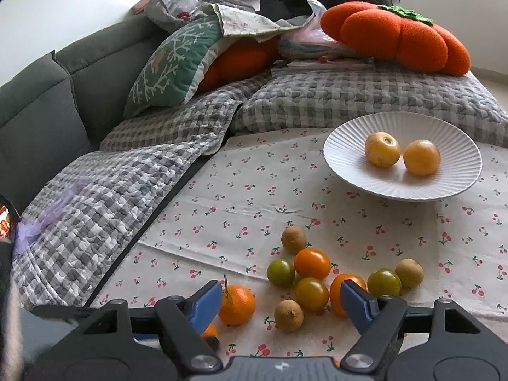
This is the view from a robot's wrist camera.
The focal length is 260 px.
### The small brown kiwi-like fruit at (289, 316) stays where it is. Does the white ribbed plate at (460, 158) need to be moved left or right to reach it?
Left

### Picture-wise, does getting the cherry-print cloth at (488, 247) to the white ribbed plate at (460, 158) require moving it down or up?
Up

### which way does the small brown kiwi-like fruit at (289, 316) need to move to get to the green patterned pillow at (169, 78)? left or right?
Left

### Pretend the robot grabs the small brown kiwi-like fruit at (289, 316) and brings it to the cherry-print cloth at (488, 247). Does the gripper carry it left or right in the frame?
Right

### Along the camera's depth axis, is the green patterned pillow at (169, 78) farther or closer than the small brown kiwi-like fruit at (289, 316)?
Farther

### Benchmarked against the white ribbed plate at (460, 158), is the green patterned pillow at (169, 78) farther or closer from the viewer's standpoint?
Farther

